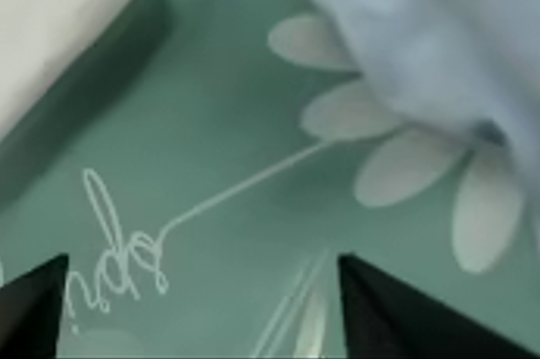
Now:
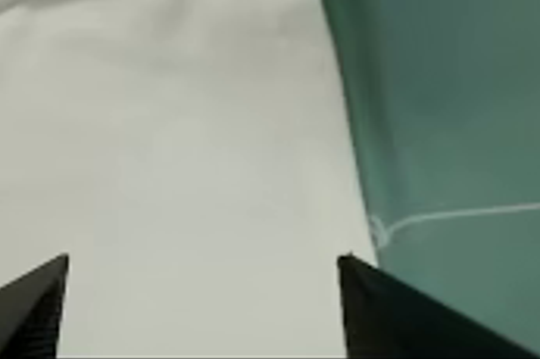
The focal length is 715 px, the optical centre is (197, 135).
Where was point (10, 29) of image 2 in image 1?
out of view
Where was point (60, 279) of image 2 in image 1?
on the gripper
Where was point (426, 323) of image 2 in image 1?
on the gripper
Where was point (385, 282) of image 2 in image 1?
on the gripper
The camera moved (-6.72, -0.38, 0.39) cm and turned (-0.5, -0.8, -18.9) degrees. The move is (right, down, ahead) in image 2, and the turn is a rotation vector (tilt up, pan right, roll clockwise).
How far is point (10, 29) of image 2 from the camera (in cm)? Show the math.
In image 1: out of view, so can't triangulate
Estimated depth ≈ 30.0 cm
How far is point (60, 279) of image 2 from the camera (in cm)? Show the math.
In image 1: it moves with the camera, so can't triangulate
Estimated depth ≈ 18.4 cm
